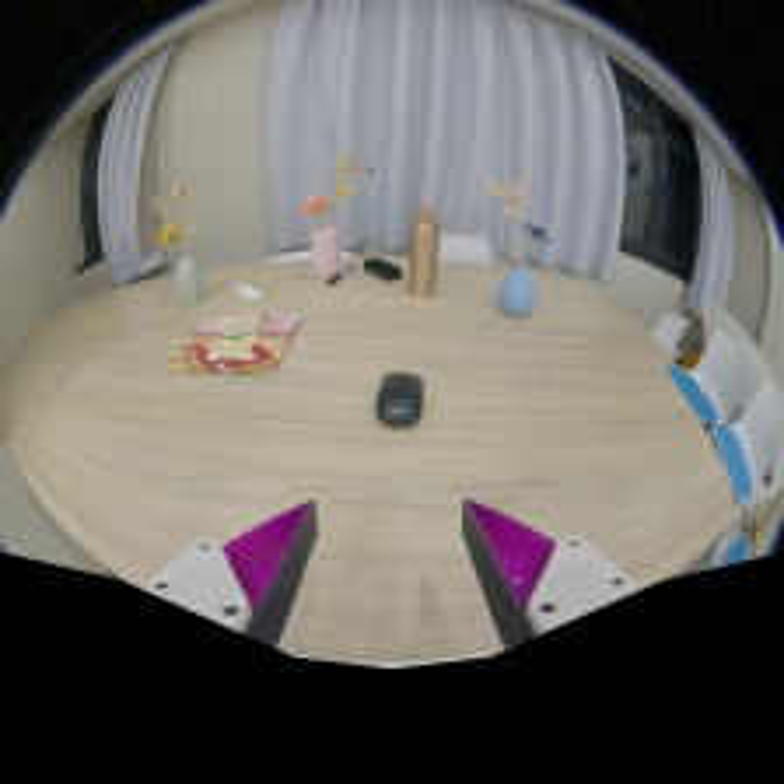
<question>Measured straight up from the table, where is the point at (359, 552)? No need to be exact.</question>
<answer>0.00m</answer>
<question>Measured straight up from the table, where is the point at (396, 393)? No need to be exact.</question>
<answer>0.03m</answer>
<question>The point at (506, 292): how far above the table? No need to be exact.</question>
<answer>0.06m</answer>
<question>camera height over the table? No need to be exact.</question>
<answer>0.30m</answer>
